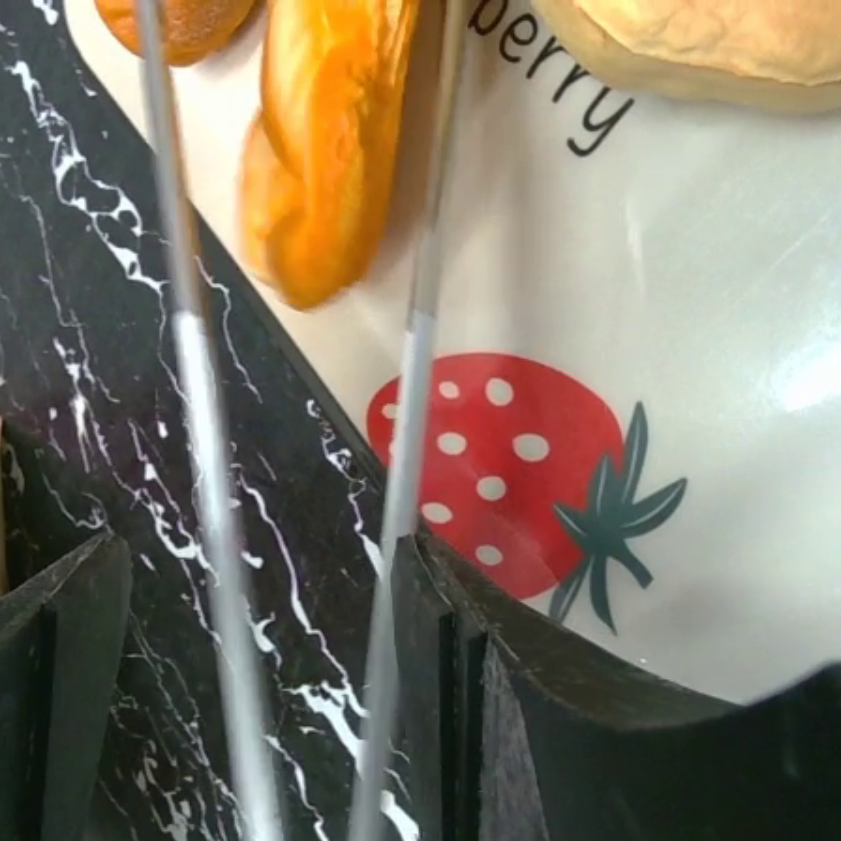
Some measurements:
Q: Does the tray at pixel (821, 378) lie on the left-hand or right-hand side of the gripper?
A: right
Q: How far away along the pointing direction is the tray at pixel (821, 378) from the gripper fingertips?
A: approximately 1.1 inches
